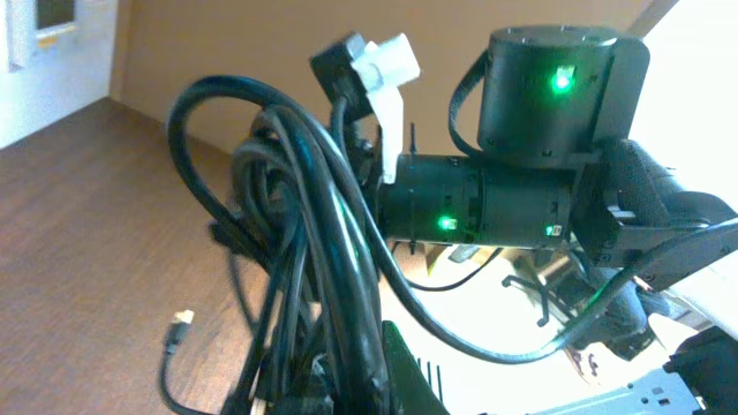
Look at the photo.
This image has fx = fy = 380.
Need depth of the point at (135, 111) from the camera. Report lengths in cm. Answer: 81.0 cm.
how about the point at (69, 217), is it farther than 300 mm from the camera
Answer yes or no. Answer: Yes.
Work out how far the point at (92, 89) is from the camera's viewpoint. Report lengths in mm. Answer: 741 mm.
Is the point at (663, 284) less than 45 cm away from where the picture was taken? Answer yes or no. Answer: Yes.
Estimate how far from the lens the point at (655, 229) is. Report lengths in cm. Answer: 19.3 cm.
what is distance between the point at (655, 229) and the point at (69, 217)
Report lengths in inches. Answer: 27.7 in.
